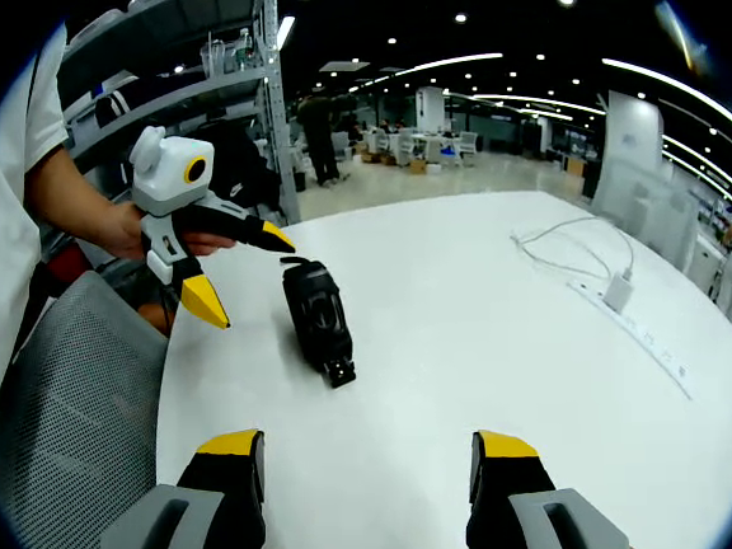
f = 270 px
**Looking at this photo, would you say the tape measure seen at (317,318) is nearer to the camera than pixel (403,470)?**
No

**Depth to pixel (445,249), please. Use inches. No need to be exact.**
16 in

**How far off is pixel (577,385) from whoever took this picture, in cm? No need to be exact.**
18 cm

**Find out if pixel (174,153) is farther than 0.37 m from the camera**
No

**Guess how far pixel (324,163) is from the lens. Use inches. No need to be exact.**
134 in

